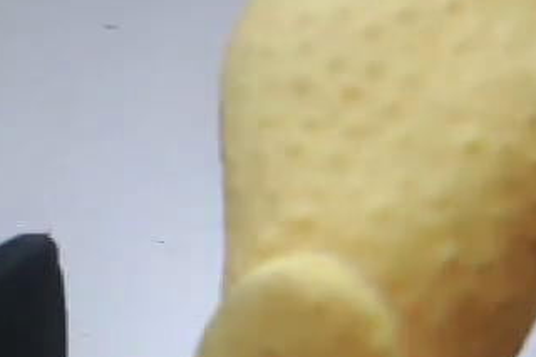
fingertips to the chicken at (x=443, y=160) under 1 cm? no
